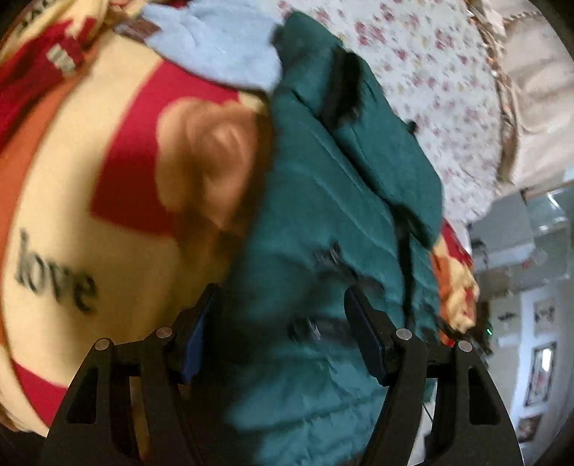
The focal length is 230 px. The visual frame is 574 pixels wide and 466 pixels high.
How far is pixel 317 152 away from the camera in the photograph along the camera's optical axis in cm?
15.4

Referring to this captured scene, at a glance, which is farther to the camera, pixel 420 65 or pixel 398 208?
pixel 420 65

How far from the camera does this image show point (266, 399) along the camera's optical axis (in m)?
0.083

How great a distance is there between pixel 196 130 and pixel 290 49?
0.154 m

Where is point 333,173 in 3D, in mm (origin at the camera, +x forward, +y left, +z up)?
(168, -36, 46)

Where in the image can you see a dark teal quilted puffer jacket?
(322,215)

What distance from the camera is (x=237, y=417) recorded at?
0.244 ft

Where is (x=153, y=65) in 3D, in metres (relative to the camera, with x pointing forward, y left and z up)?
(0.128, 0.113, 0.144)

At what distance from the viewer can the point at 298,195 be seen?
126mm

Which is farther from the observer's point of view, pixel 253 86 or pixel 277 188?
pixel 253 86

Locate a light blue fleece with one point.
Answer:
(212,42)

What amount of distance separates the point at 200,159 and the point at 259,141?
0.197ft

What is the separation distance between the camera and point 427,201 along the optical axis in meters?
0.305

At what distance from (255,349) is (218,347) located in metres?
0.016

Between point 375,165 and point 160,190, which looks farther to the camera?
point 375,165

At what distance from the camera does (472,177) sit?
0.636m

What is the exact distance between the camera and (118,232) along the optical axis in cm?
8.9

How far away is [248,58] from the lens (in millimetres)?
184

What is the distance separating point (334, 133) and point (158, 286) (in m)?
0.174
